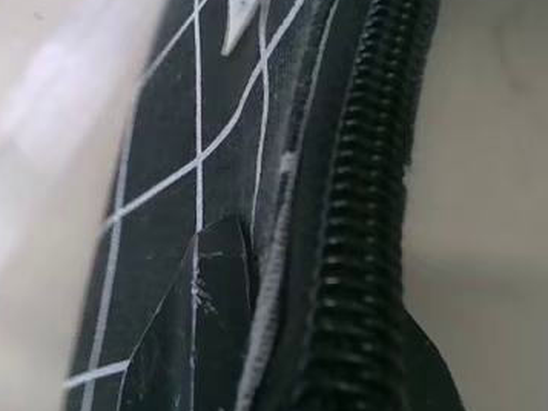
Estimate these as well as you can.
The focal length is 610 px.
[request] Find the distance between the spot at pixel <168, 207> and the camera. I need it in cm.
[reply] 13.3 centimeters
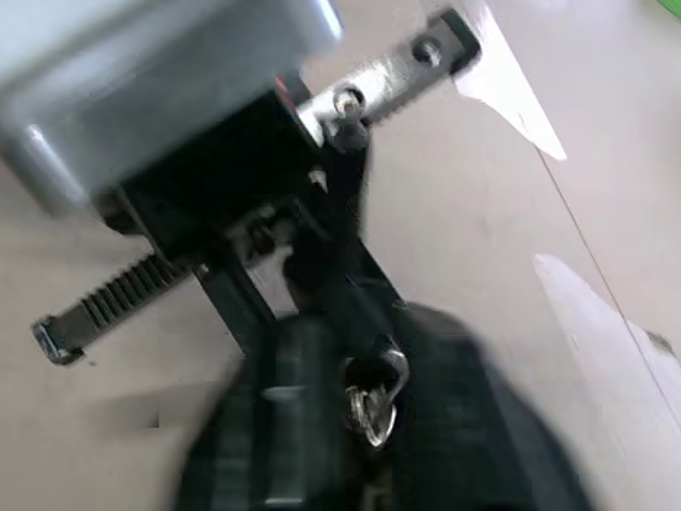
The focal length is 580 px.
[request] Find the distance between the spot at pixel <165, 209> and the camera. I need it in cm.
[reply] 8.8 centimeters
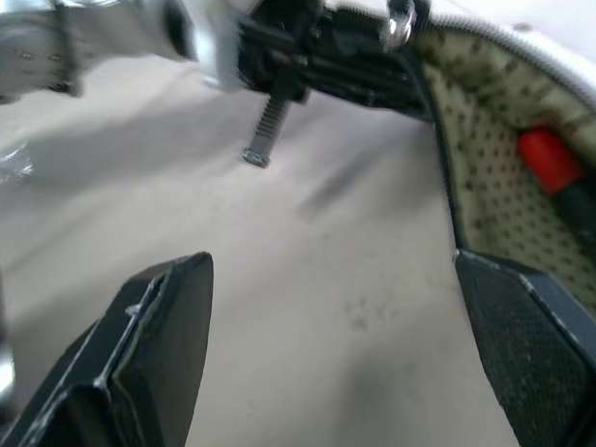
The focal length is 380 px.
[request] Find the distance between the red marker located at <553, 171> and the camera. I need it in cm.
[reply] 16.7 centimeters
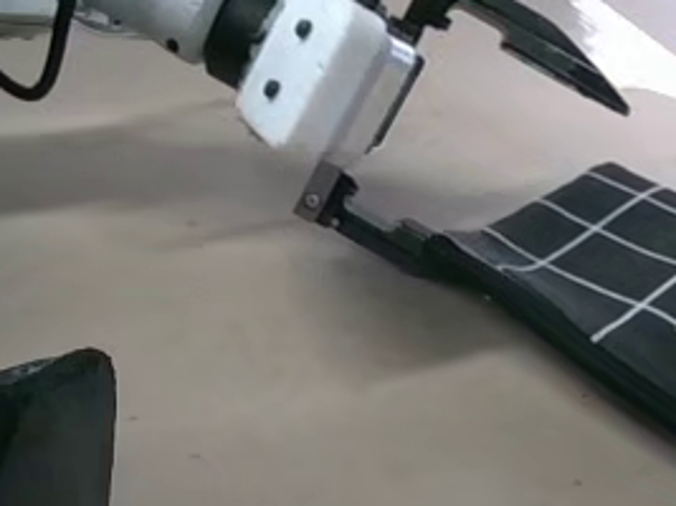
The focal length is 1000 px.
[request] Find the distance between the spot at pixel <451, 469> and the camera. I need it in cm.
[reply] 27.6 centimeters
